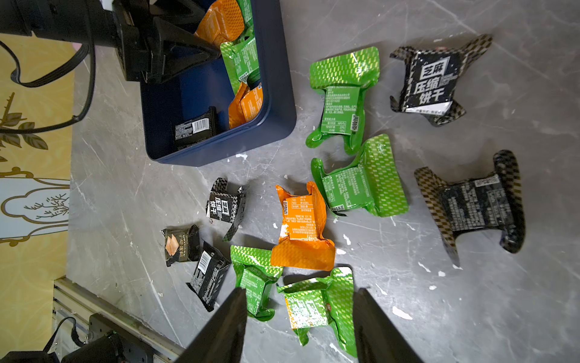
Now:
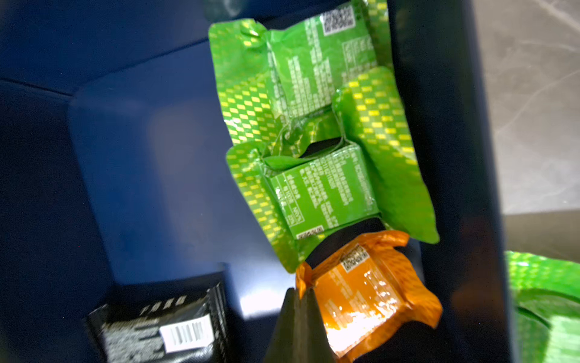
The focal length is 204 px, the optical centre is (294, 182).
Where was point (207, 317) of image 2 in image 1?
[207, 118]
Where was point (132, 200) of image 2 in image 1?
[192, 83]
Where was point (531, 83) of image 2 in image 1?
out of view
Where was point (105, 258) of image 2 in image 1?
[181, 108]
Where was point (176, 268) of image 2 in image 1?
[203, 109]
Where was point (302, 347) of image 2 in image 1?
on the gripper
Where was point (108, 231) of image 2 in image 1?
[183, 98]
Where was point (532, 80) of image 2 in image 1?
out of view
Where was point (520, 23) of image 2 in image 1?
out of view
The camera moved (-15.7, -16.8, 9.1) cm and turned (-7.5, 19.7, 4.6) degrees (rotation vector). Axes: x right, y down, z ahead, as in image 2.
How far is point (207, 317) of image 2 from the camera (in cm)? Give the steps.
Same point in image 1: (207, 118)
Lens distortion: small, but non-square pixels can throw off triangulation
Depth ~ 11.3 cm
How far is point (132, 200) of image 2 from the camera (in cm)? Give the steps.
Same point in image 1: (192, 83)
Lens distortion: small, but non-square pixels can throw off triangulation
Depth ~ 12.5 cm
